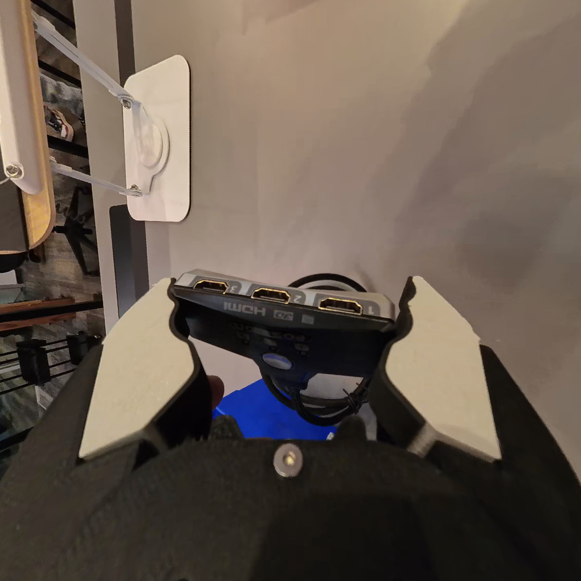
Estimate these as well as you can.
How far does the camera sit from the point at (498, 273) (centimeters)? No need to be exact. Just the number.
20

How far does the camera sit from the point at (545, 53) (centimeters)? No need to be exact. Just the number.
17

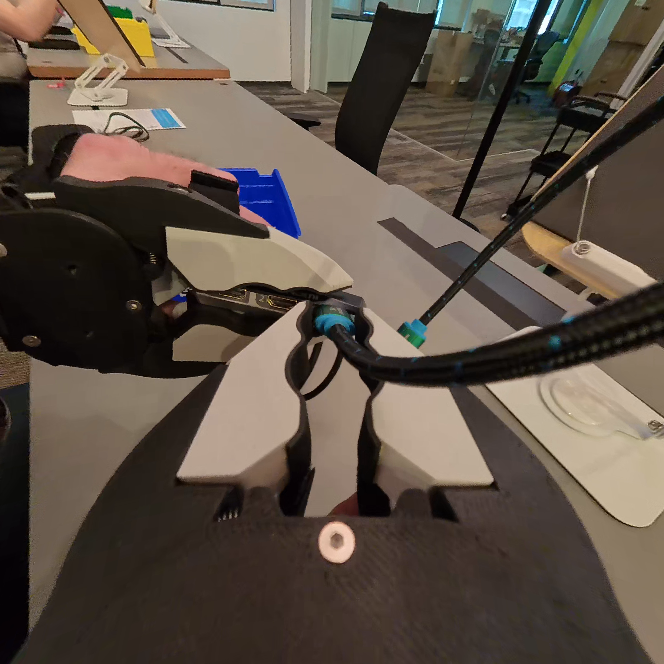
How far does the camera sit from the grey table at (210, 155) (centimeters)? No need to be exact. Just the number.
81

How far does the camera sit from the black chair at (380, 85) (centimeters)? No need to be exact. Just the number.
104

